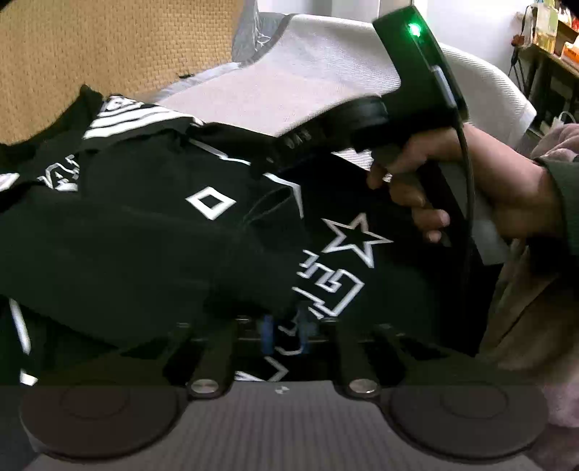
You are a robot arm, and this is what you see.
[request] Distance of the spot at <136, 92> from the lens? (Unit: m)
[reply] about 0.431 m
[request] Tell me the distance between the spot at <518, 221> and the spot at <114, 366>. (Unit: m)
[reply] about 0.219 m
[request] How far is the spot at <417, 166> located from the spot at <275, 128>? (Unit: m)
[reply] about 0.301 m
